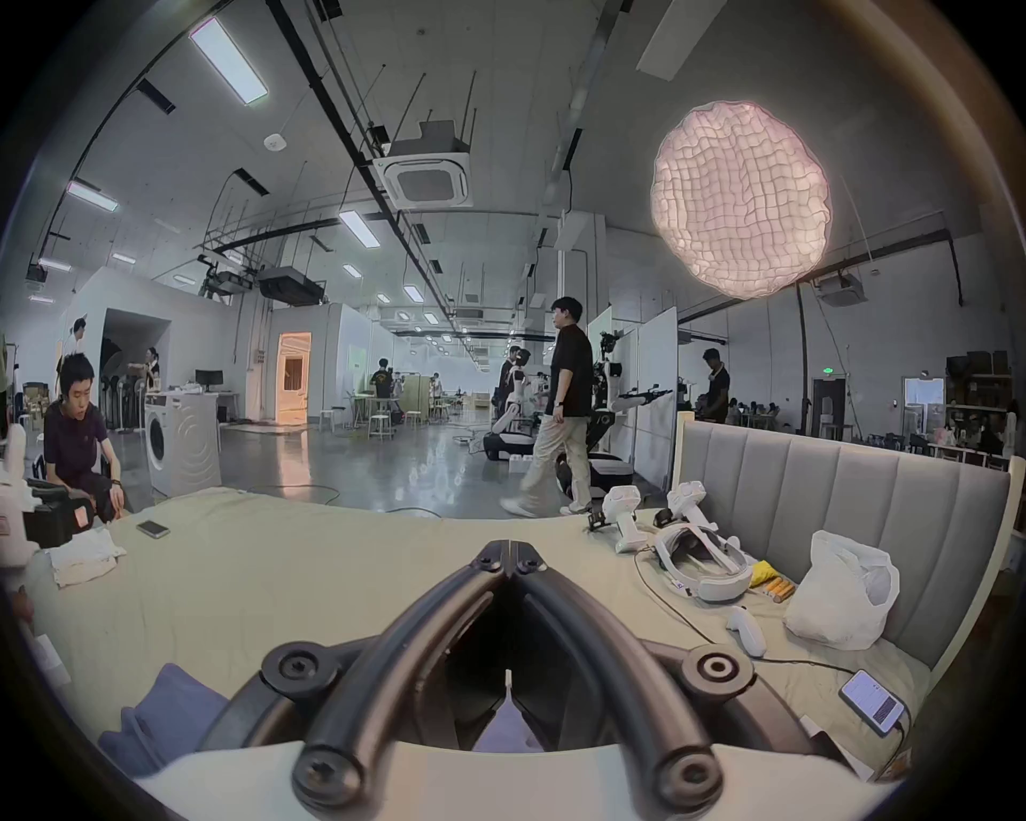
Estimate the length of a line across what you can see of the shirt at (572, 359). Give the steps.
Actual span ≈ 70.3 cm
Edges: (567, 416), (576, 325)
Span in the image = sqrt((576 - 567)^2 + (416 - 325)^2) = 91 px
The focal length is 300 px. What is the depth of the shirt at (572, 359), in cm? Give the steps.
Distance from the camera = focal length * actual span / span in the image = 300 * 70.3 / 91 = 231.8 cm
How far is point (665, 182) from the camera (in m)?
0.986
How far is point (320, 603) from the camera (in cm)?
44.3
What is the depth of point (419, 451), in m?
4.401
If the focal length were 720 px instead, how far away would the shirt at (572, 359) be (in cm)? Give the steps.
Distance from the camera = focal length * actual span / span in the image = 720 * 70.3 / 91 = 556.2 cm
